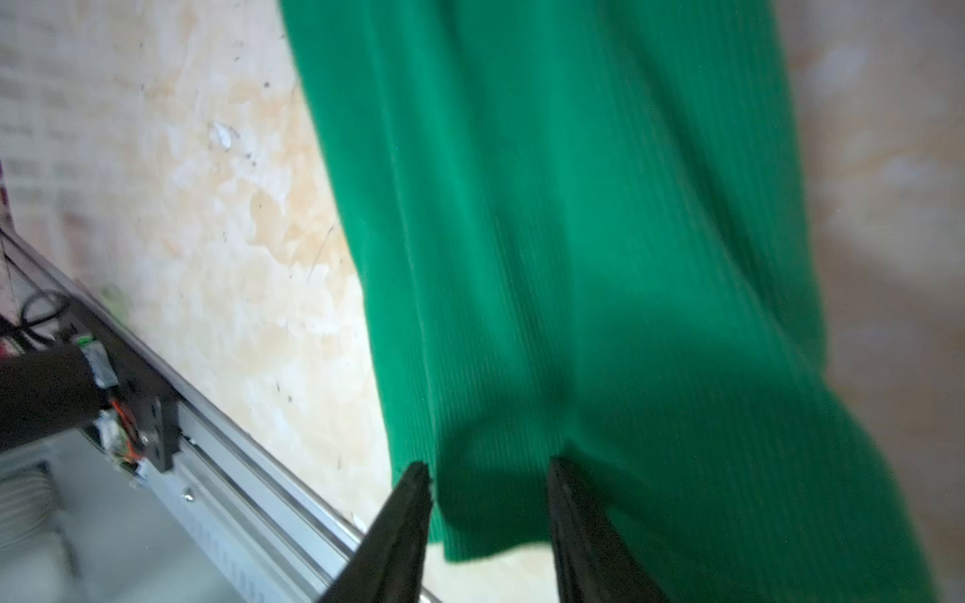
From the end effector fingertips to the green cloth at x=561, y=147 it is 3 in.
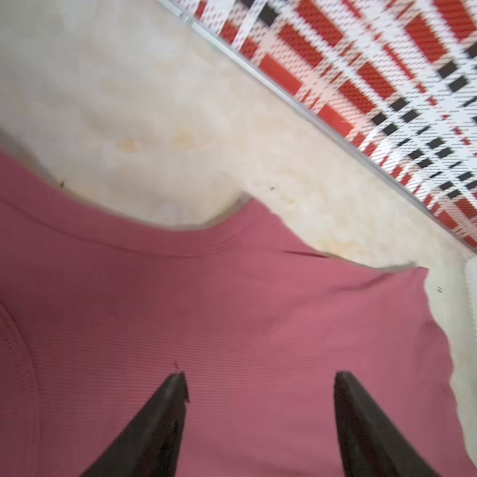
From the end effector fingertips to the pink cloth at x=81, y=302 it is 5 in.
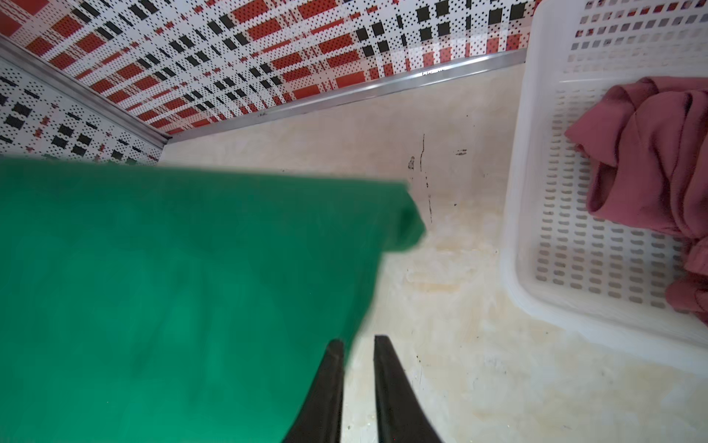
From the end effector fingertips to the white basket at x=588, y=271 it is 12 in.
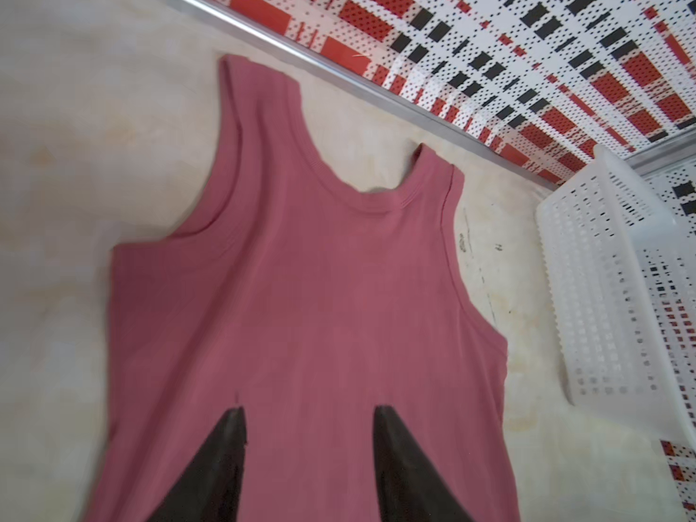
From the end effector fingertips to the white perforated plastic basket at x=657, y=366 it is 16 in.
